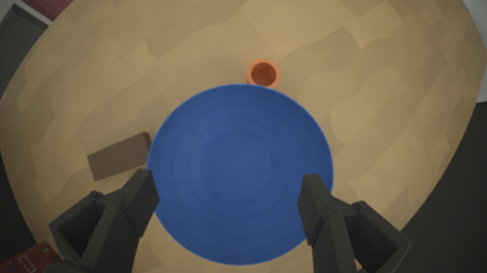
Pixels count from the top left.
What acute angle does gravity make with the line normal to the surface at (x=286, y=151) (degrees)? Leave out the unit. 50
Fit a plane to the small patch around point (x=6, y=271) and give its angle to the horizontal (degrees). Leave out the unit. 90
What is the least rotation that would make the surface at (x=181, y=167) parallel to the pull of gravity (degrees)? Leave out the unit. 35
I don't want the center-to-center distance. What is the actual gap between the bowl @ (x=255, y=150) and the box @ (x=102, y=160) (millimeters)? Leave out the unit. 41
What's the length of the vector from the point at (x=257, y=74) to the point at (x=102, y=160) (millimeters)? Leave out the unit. 229
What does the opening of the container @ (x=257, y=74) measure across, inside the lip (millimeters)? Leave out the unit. 27
